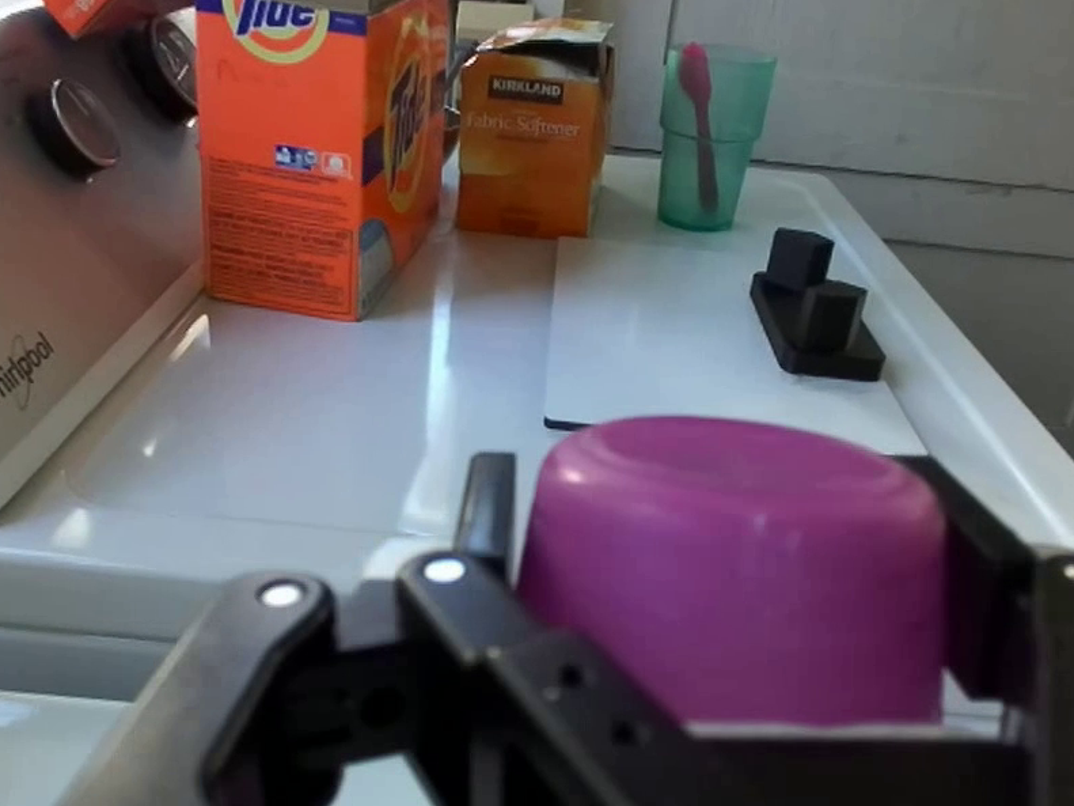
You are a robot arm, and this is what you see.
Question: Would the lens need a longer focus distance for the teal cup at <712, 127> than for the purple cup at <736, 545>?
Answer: Yes

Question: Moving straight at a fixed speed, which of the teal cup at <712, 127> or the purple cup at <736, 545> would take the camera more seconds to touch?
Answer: The teal cup

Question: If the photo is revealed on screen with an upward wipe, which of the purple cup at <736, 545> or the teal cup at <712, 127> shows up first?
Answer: The purple cup

